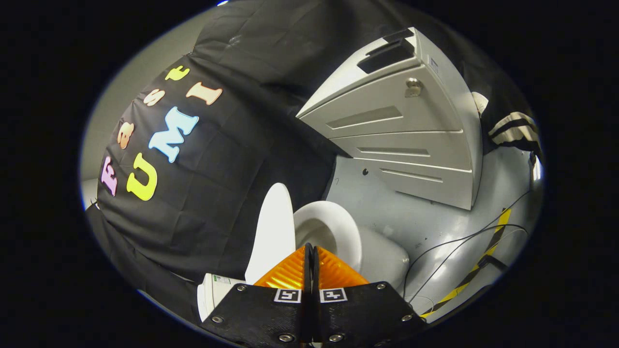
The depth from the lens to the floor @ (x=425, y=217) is 49.4 cm.
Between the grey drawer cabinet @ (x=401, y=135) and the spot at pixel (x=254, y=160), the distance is 87.5 cm.
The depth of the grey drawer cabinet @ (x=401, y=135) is 23.3 cm.
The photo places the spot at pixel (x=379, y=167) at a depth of 46.1 cm.
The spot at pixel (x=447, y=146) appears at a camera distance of 17.4 cm.
